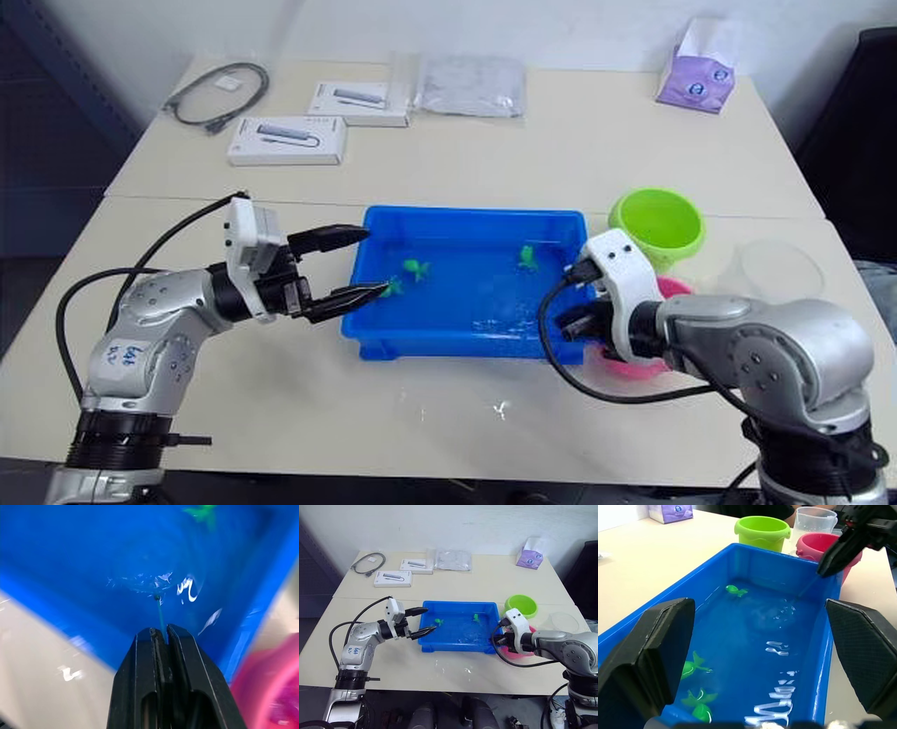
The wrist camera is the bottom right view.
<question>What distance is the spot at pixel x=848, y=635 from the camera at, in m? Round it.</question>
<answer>0.08 m</answer>
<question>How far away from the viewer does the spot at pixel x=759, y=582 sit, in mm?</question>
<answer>361 mm</answer>
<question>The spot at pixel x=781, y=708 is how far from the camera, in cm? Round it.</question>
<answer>20 cm</answer>
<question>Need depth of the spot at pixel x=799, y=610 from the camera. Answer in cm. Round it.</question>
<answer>31 cm</answer>
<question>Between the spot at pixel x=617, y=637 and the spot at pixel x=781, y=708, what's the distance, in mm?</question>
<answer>170 mm</answer>
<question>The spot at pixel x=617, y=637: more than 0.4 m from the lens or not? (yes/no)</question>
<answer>No</answer>
